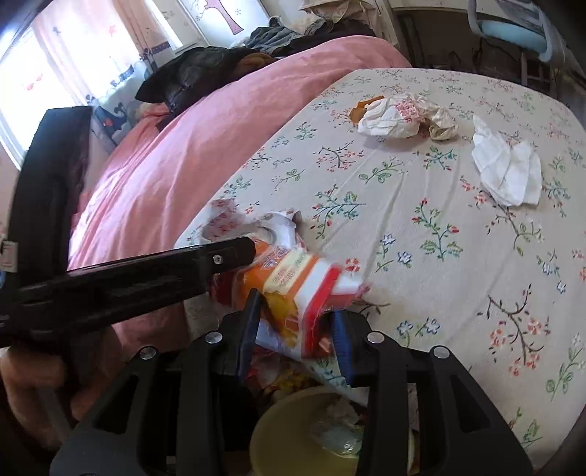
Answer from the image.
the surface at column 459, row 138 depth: 16.3 cm.
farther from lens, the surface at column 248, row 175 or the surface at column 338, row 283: The surface at column 248, row 175.
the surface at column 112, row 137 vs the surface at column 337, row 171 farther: The surface at column 112, row 137.
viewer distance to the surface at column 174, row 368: 6.0 cm.
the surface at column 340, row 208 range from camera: 16.9 cm.
